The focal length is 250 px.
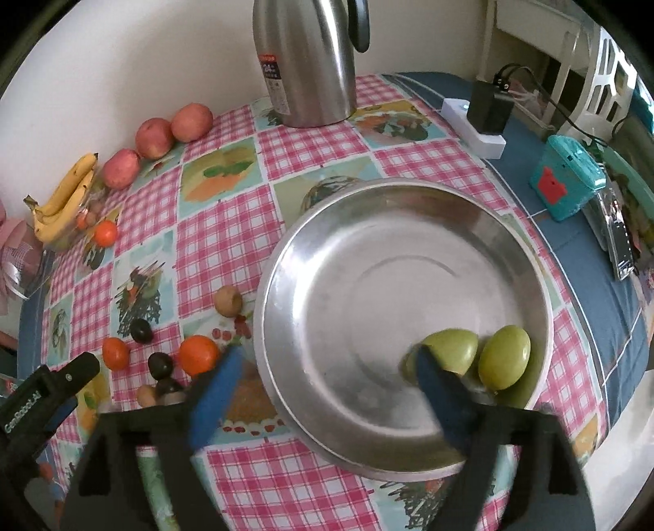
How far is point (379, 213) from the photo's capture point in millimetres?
215

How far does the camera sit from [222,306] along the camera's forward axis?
0.19 metres

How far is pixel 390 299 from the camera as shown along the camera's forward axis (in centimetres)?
19.8

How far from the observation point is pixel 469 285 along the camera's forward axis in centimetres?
19.3

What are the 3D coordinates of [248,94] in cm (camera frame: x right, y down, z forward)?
(-14.3, -34.1, 35.0)

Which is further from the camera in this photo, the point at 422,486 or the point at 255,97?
the point at 255,97

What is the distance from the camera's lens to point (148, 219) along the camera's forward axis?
0.890ft

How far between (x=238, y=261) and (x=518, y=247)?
25.5cm

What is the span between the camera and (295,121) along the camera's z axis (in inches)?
11.68

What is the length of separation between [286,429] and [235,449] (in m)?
0.05

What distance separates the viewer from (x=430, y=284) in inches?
7.80

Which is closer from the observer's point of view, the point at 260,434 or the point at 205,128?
the point at 260,434

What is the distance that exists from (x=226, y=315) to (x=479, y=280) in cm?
22.0

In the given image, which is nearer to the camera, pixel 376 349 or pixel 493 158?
pixel 376 349

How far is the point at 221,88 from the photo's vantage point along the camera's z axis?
1.045ft

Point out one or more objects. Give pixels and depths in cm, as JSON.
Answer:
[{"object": "steel bowl", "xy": [405, 323], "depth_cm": 18.9}, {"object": "checked tabletop", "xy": [221, 253], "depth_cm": 23.4}]

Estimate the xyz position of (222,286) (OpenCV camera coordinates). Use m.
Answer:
(-0.087, 0.005, 0.199)

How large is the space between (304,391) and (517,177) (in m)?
0.35
